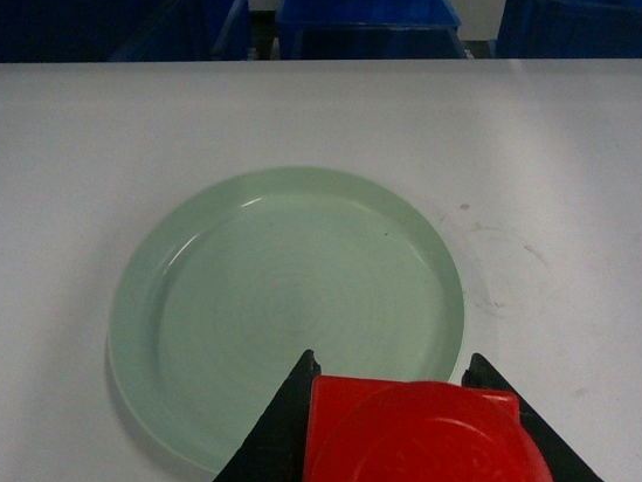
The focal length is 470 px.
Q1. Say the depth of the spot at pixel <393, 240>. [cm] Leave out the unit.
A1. 28.7

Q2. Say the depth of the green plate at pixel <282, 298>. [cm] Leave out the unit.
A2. 26.4

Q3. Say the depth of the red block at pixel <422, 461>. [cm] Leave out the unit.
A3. 5.6

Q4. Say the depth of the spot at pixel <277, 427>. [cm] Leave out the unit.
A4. 7.3

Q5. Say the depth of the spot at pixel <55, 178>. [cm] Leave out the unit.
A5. 33.1

